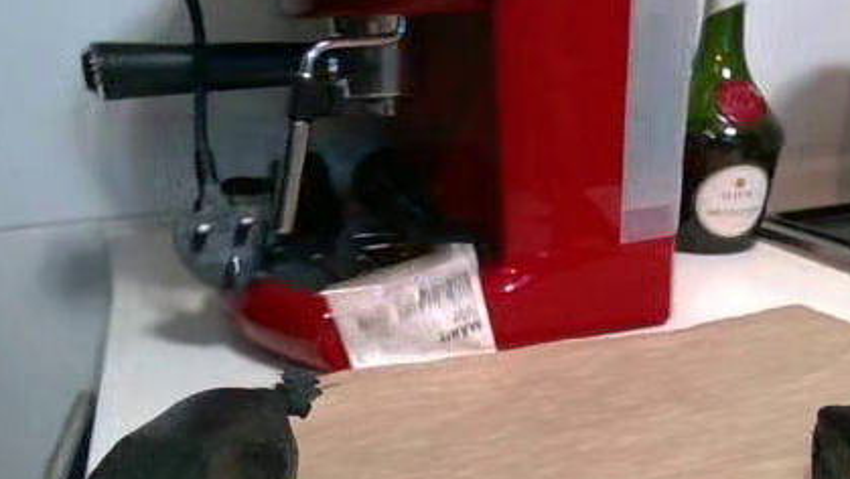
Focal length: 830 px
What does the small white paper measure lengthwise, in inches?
2.8 inches.
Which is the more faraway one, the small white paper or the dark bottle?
The dark bottle.
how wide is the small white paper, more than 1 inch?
Yes.
